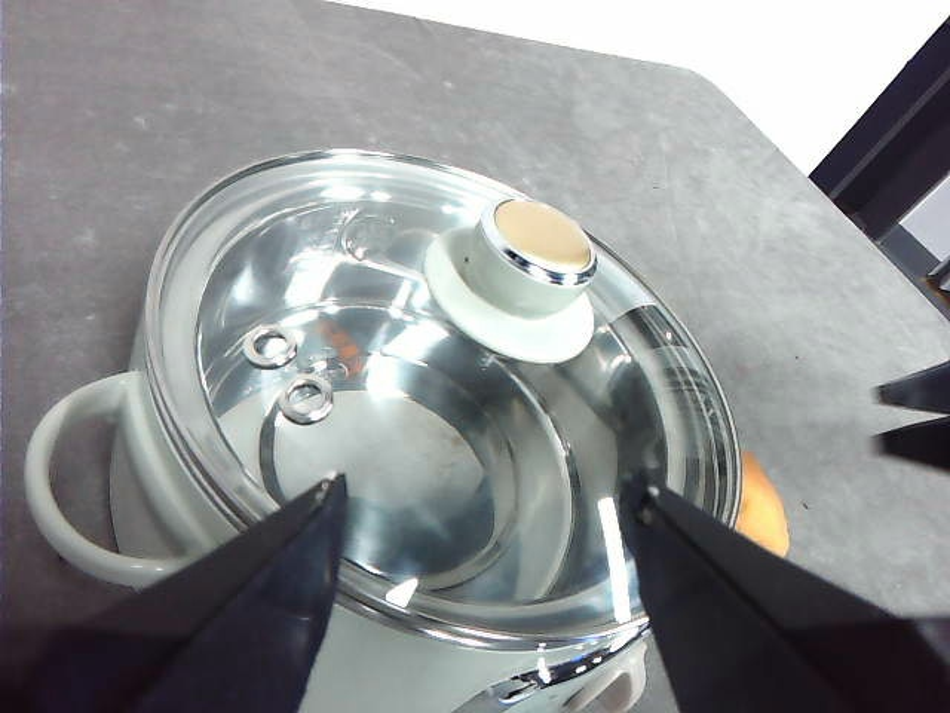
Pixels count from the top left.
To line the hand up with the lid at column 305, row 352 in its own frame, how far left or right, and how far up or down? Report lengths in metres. Go 0.084 metres to the left and 0.035 metres down.
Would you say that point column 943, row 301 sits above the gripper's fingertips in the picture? Yes.
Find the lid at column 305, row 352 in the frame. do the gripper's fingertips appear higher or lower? In the frame, the gripper's fingertips appear lower than the lid at column 305, row 352.
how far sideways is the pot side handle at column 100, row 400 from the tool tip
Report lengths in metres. Just about 0.124 metres to the left.
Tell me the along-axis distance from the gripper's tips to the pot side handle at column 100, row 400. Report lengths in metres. Close to 0.084 metres.
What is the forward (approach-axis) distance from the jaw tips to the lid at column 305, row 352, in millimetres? Approx. 178 millimetres.
